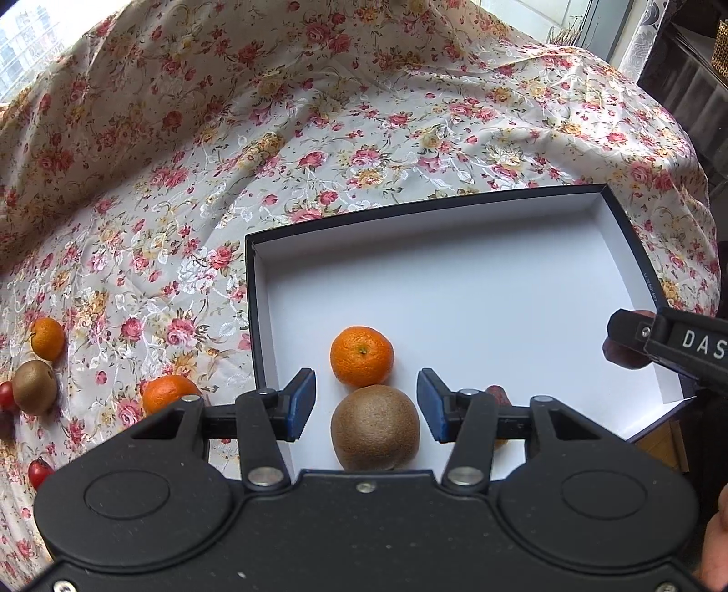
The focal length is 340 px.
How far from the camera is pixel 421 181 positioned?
0.29 m

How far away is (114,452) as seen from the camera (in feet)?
0.18

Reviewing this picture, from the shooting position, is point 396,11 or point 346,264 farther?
point 396,11

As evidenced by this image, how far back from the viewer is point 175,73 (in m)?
0.26

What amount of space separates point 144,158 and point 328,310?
0.31 metres

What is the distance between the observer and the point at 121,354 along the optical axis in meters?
0.23

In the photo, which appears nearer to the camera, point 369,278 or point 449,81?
point 369,278

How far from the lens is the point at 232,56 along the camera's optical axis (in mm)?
275

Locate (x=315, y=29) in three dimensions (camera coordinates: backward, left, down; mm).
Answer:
(-284, 57, -293)

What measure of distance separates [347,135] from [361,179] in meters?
0.07

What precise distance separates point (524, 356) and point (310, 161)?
253mm

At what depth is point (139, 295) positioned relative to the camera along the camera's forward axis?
252mm

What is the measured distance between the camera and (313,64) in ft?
1.02

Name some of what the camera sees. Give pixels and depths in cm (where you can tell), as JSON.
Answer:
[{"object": "kiwi", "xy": [376, 428], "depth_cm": 17.1}, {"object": "dark red fruit", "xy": [497, 395]}]

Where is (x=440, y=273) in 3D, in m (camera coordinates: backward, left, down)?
(-0.251, -0.055, -0.018)

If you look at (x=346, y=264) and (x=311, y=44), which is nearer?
(x=346, y=264)

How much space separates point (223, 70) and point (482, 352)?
374 mm

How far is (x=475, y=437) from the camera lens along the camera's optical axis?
0.07 metres
